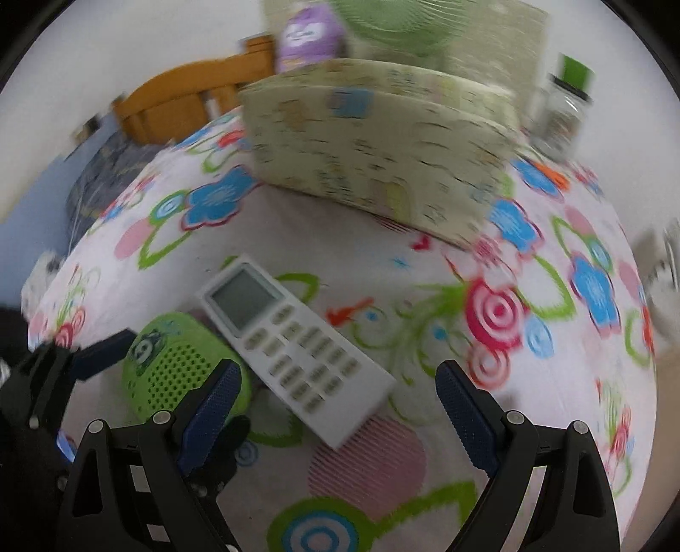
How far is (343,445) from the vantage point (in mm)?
115

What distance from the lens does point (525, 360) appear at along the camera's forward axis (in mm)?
130

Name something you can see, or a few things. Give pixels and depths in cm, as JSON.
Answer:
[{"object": "white remote", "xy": [293, 348], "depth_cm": 12.5}]

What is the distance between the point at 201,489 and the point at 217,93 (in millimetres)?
843

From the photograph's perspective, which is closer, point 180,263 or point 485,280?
point 485,280

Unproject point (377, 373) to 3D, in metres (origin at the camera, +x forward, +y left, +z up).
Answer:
(0.116, -0.018, -0.038)

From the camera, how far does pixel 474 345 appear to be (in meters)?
0.139

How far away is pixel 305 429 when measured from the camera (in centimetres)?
12.1

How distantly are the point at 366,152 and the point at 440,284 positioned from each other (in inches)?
3.82

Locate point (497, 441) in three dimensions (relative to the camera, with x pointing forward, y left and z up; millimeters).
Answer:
(58, -48, -45)

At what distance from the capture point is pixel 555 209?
20.5cm

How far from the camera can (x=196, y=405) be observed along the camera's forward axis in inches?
2.94

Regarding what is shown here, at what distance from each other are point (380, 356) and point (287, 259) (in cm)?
9.1

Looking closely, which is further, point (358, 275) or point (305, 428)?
point (358, 275)

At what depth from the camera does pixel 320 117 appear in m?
0.138

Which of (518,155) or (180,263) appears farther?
(518,155)

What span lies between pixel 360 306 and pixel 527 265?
14.0cm

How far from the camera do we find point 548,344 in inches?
5.23
